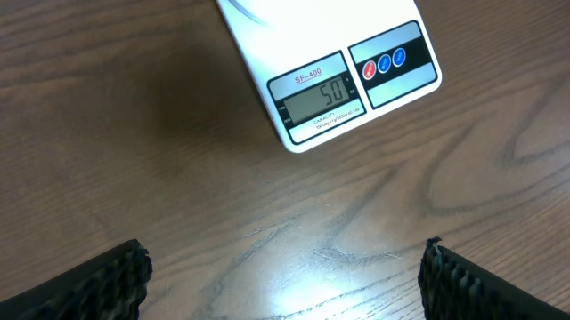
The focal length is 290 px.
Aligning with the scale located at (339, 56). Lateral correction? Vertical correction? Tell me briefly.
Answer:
Roughly 4.2 cm right and 4.5 cm up.
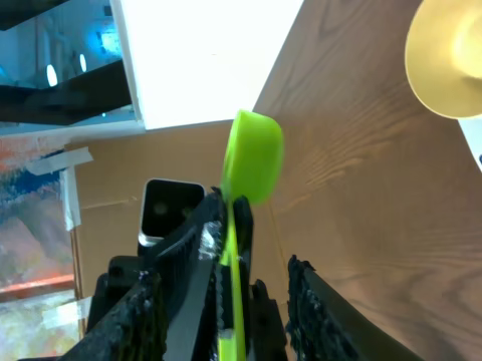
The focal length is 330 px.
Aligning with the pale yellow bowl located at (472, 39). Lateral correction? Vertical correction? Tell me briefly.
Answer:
Roughly 22.9 cm right and 6.5 cm up.
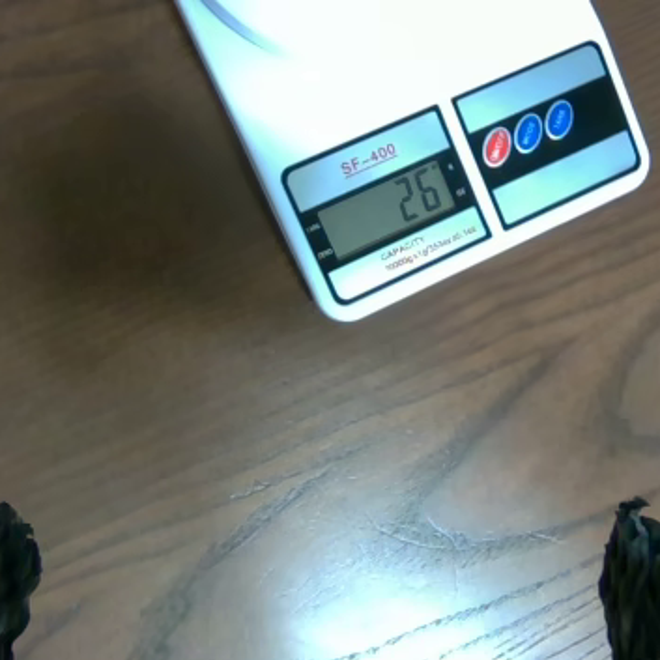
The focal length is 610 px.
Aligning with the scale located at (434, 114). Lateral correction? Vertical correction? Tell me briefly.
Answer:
Roughly 4.3 cm right and 4.6 cm up.
